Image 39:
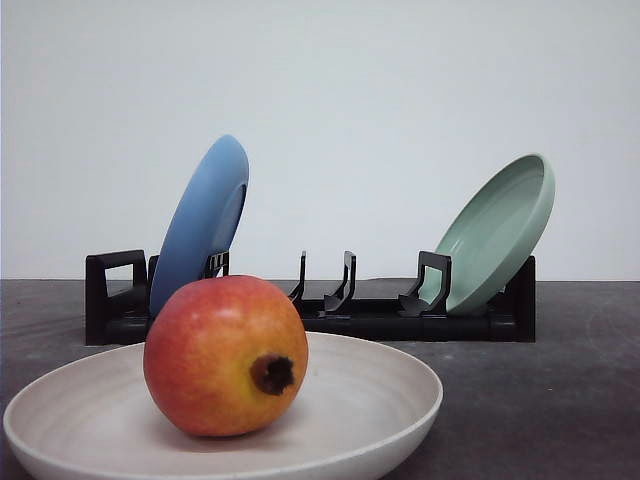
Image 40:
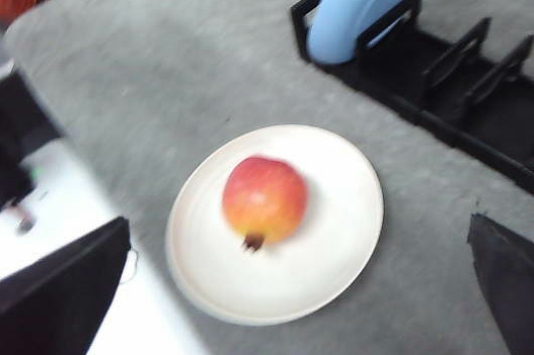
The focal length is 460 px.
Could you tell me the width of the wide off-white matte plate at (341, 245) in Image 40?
208 mm.

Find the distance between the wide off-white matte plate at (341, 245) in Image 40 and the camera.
416 mm.

